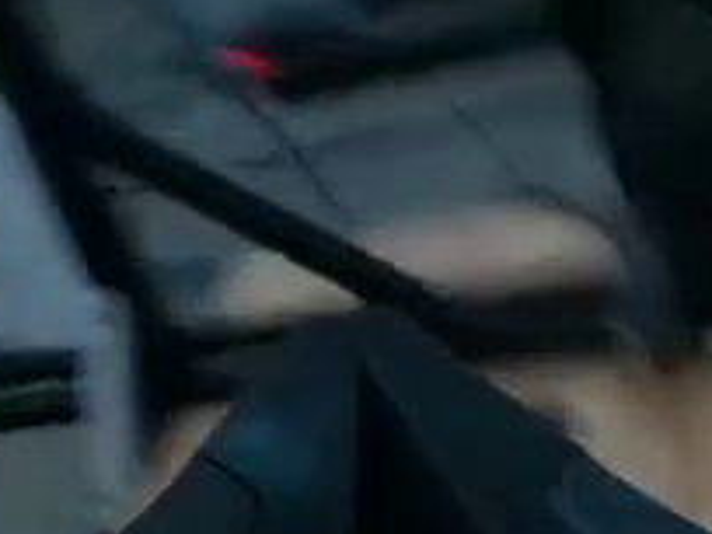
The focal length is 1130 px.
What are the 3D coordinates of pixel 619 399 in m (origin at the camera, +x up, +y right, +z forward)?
(-0.071, 0.142, 0.652)

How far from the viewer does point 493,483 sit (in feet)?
0.25

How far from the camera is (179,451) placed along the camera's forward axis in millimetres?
739

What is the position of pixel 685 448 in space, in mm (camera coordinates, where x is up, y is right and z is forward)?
(-91, 165, 609)

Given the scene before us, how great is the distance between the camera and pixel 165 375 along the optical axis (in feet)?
2.53

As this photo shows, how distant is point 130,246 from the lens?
0.72 metres

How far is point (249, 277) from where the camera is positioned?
0.86m

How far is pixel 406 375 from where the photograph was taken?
0.10 meters

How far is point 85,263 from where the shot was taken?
0.70 meters

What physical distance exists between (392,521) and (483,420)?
0.01 meters

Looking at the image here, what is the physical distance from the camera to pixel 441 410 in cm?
8.9

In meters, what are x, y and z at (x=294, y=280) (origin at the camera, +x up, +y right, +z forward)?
(-0.009, -0.046, 0.832)

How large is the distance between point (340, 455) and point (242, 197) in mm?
642

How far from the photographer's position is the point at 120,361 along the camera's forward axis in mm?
733
